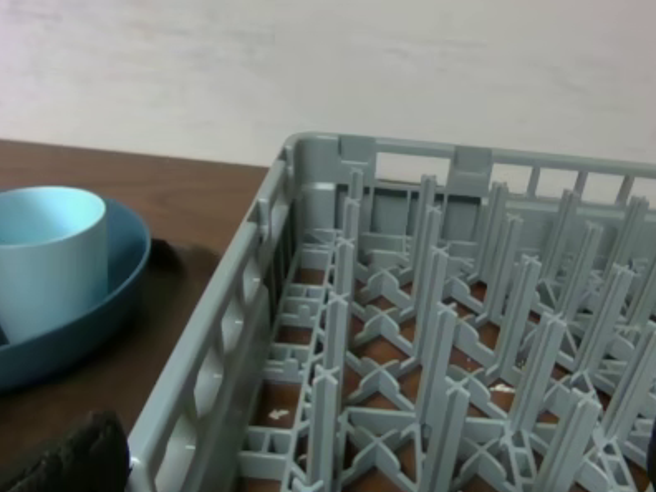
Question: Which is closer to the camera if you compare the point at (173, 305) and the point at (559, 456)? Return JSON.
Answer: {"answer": "point at (559, 456)"}

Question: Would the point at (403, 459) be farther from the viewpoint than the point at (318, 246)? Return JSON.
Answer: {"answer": false}

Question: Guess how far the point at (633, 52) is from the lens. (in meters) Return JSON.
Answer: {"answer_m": 0.502}

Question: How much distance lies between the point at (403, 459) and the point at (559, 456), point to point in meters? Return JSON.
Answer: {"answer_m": 0.081}

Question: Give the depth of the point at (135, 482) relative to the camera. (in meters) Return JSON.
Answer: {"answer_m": 0.167}

